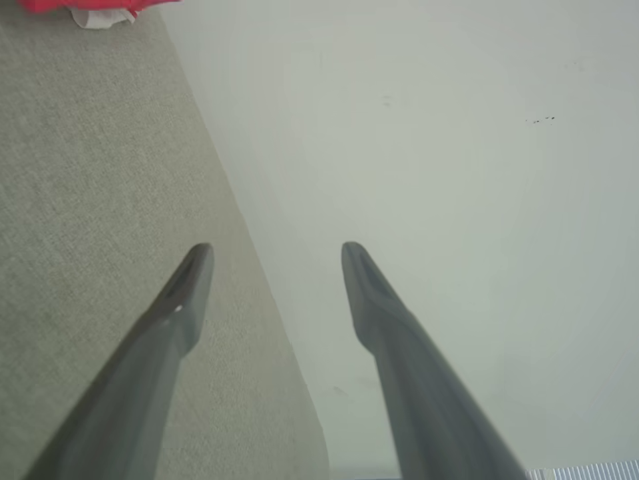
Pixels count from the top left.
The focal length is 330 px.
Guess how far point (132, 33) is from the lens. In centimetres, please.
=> Its depth is about 24.6cm.
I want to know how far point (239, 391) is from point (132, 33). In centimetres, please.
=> Somewhere around 32.9cm.
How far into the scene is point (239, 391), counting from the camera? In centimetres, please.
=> I'd estimate 30.1cm.
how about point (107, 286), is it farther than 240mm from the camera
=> no
